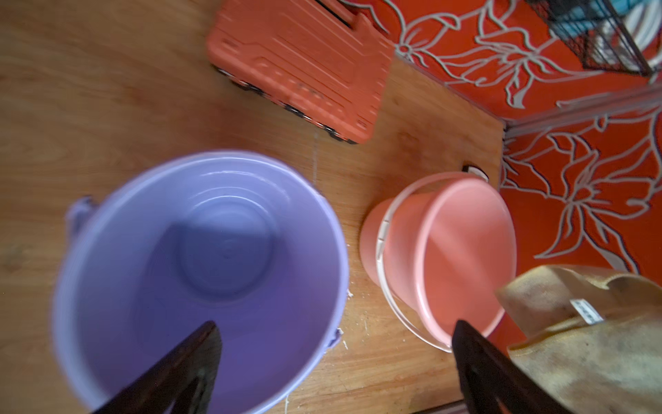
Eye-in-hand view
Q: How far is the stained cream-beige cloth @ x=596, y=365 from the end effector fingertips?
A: Around 30.3 cm.
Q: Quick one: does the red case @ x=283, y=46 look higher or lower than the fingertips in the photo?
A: Higher.
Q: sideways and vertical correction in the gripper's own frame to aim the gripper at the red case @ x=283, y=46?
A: 7.1 cm left; 12.3 cm up.
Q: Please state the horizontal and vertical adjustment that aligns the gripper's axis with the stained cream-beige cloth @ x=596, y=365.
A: 25.5 cm right; 14.7 cm down.
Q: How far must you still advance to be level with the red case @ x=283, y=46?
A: Around 32.5 cm.
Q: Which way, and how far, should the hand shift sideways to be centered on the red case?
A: 7.1 cm left.
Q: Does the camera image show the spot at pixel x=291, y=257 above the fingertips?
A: Yes.
